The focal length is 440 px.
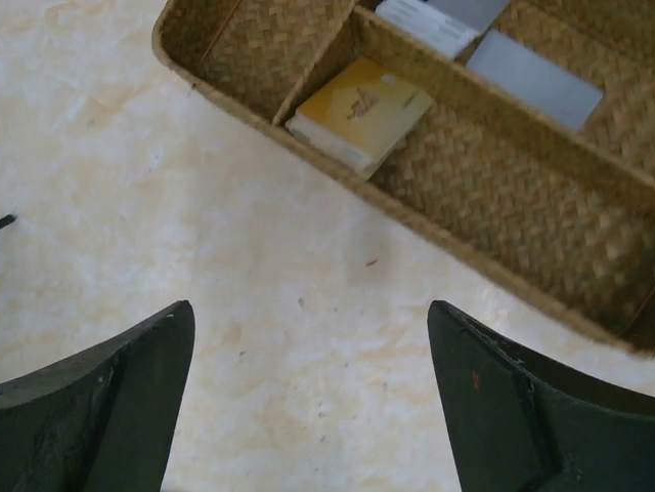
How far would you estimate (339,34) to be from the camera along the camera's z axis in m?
0.262

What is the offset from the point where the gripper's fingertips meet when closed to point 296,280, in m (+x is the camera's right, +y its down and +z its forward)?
(-0.017, 0.003, 0.174)

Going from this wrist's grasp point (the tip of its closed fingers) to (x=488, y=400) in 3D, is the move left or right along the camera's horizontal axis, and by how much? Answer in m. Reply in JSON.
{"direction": "right", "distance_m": 0.041}

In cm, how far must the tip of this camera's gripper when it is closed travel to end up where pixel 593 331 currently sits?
17.5

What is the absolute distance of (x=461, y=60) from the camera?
29.6 cm

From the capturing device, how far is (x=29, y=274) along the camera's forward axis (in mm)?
360

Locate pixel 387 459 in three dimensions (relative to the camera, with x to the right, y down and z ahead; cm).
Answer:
(4.2, 15.0, 31.0)

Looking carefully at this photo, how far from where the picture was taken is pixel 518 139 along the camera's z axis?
0.287 metres

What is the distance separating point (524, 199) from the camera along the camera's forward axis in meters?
0.297

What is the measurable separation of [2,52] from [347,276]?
1.132 ft

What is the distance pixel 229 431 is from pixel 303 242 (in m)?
0.152

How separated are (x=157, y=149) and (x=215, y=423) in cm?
21.5

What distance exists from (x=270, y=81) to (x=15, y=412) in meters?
0.301

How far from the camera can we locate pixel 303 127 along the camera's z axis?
26.6cm

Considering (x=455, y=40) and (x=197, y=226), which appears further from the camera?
(x=197, y=226)

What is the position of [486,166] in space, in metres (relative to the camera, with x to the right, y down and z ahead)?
(0.108, -0.054, 0.301)

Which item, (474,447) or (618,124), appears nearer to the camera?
(474,447)

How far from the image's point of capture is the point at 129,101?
346mm

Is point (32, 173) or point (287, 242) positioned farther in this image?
point (32, 173)

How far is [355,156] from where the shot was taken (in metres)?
0.259

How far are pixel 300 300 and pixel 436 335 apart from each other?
190mm

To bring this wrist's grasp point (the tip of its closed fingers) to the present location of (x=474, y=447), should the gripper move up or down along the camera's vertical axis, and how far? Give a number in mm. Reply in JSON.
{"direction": "down", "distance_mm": 27}

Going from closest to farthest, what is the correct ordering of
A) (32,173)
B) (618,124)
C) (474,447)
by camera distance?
1. (474,447)
2. (618,124)
3. (32,173)

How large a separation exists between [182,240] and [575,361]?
290 millimetres

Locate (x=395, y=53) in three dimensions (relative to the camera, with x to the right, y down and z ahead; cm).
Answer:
(4.3, -12.1, 27.9)

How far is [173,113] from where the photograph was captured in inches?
13.38

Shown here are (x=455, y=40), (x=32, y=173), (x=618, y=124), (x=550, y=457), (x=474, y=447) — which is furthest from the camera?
(x=32, y=173)
